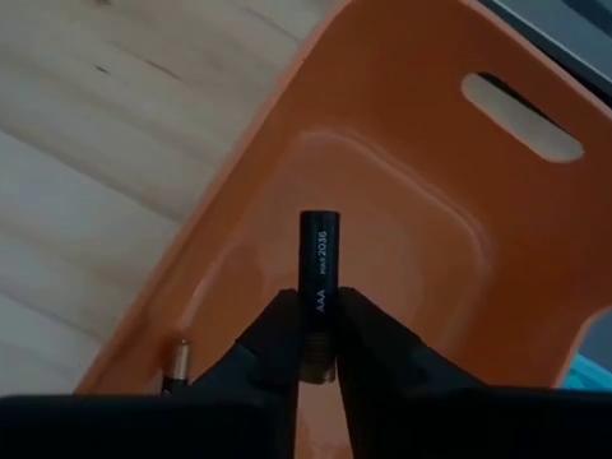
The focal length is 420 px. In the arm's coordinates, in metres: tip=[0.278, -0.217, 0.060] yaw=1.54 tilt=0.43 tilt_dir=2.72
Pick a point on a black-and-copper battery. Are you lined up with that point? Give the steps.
Black-and-copper battery: at (319, 242)
Going straight down, the gripper lands at: (263, 280)
Gap right in the image ≈ 0.001 m
Gap up in the image ≈ 0.015 m
Image right, in the arm's axes = (cos(yaw), sin(yaw)) = (cos(1.54), sin(1.54)) = (0.031, 1.000)
Image up, in the arm's axes = (-sin(yaw), cos(yaw)) = (-1.000, 0.031)
Move = gap right × image right + gap up × image up = 0.001 × (0.031, 1.000) + 0.015 × (-1.000, 0.031) = (-0.015, 0.001) m
New position = tip + move = (0.278, -0.217) + (-0.015, 0.001) = (0.263, -0.216) m
Length of the move = √((-0.015)² + 0.001²) = 0.015 m
Lined up (within 0.02 m)? 0.015 < 0.02, so yes
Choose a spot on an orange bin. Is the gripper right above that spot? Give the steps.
Orange bin: at (502, 241)
Going straight down, the gripper lands at: (263, 280)
Gap right in the image ≈ 0.109 m
Gap up in the image ≈ 0.017 m
Image right, in the arm's axes = (cos(yaw), sin(yaw)) = (cos(1.54), sin(1.54)) = (0.031, 1.000)
Image up, in the arm's axes = (-sin(yaw), cos(yaw)) = (-1.000, 0.031)
Move = gap right × image right + gap up × image up = 0.109 × (0.031, 1.000) + 0.017 × (-1.000, 0.031) = (-0.014, 0.110) m
New position = tip + move = (0.278, -0.217) + (-0.014, 0.110) = (0.264, -0.107) m
Length of the move = √((-0.014)² + 0.110²) = 0.111 m
Lined up (within 0.02 m)? 0.111 ≥ 0.02, so no
